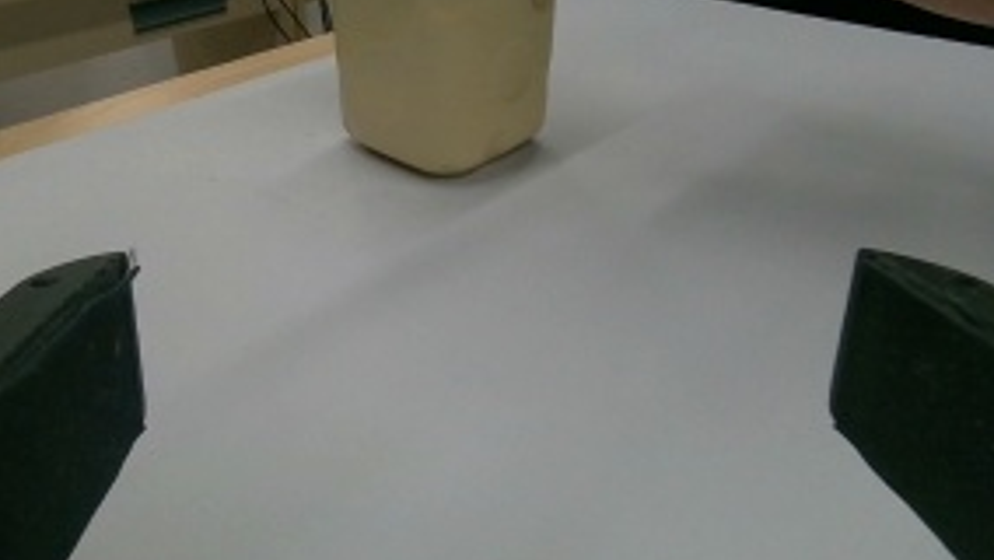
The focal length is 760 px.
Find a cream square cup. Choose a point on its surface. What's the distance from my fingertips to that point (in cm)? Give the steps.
Where the fingertips would meet: pixel (468, 288), depth ~ 11.4 cm
Cream square cup: pixel (442, 26), depth ~ 30.6 cm
Forward = object depth - fingertip depth = 30.6 - 11.4 = 19.2 cm
Right of the fingertips ~ 0.6 cm
Down from the fingertips ~ -9.3 cm
Total distance = sqrt(forward**2 + right**2 + down**2) = sqrt(19.2**2 + 0.6**2 + (-9.3)**2) = 21.3 cm
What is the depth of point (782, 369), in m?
0.237
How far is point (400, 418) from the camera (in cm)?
22.4
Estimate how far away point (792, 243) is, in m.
0.299
